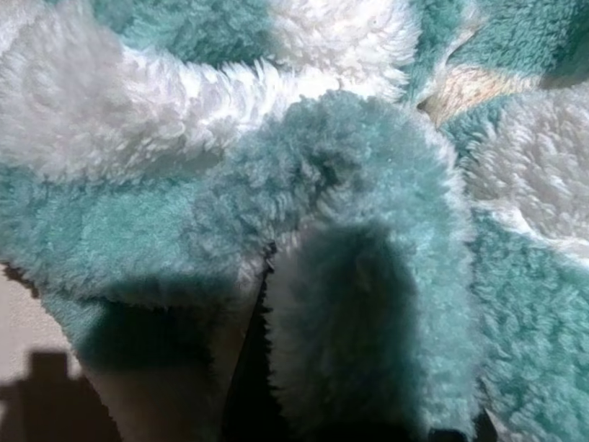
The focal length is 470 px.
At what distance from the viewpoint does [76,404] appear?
11.1cm

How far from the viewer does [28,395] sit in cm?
10.9

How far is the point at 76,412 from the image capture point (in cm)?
11.0

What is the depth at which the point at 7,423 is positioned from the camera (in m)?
0.107

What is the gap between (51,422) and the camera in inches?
4.30

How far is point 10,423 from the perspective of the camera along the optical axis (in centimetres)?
10.7

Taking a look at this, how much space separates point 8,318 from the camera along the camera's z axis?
113 mm
